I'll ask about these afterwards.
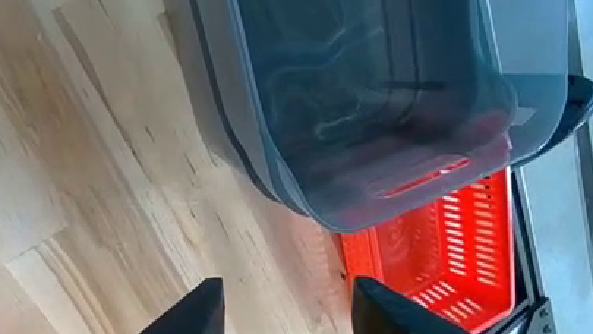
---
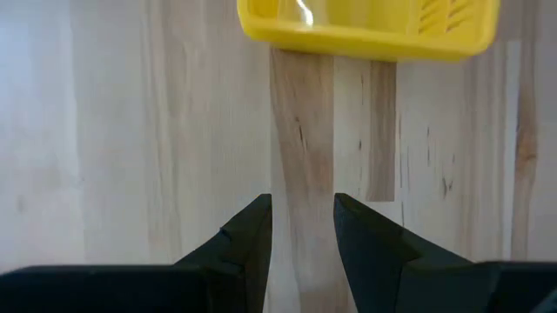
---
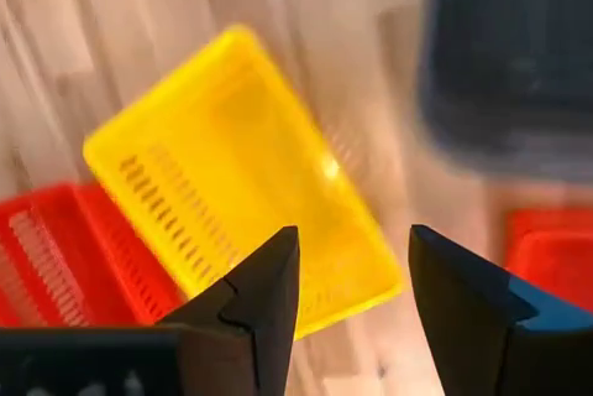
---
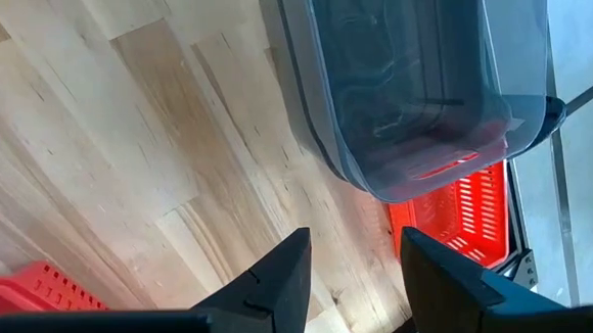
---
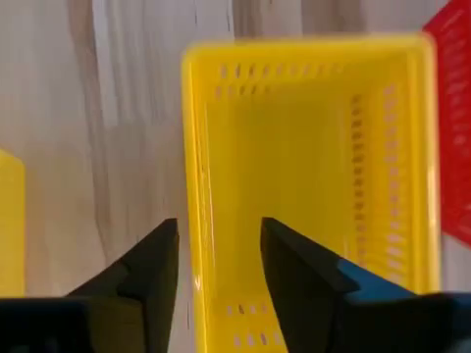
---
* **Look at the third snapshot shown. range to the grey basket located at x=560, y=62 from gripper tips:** 18 cm.
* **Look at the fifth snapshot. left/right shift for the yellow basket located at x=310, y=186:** 7 cm to the right.
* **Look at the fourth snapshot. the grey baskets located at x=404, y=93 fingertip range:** 24 cm.
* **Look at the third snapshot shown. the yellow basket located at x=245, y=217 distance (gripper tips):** 17 cm.
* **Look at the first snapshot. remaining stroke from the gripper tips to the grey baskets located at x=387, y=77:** 22 cm.
